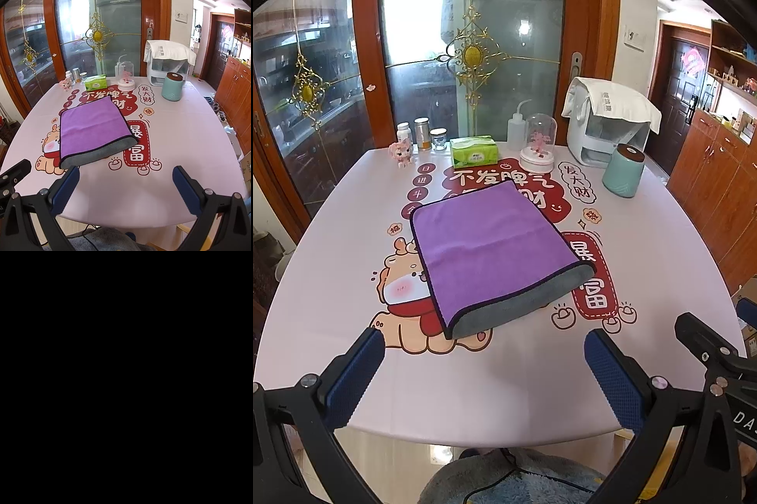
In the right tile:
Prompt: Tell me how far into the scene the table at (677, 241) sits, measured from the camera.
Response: roughly 547 mm

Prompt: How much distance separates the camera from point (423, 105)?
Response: roughly 713 mm

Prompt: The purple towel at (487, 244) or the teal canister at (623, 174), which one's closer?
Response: the purple towel

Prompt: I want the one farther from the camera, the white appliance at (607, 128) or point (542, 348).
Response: the white appliance at (607, 128)

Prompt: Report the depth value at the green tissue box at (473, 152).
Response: roughly 639 mm

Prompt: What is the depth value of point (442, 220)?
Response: roughly 510 mm

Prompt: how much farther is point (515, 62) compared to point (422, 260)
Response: roughly 187 mm

